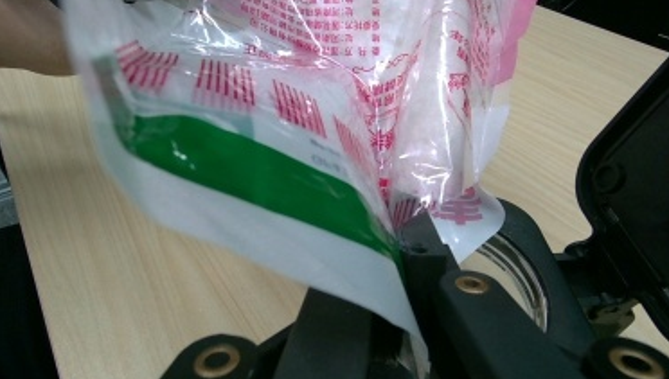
Prompt: I'd like the distance from the camera to the black hinged lid @ <666, 189>.
Response: 4.1 inches

Prompt: how much further back is pixel <35, 272> compared to pixel <473, 286>
Response: 5.7 inches

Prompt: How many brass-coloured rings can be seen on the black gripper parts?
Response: Three

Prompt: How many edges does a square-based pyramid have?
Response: Eight

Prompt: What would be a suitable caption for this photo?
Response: A black gripper holds a printed plastic bag above a wood-grain table.

Prompt: Pixel <36, 155> is how far from the camera?
Response: 11.3 inches

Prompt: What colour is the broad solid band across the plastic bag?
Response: Green

Prompt: How far back from the lens is pixel <633, 333>?
Response: 7.5 inches

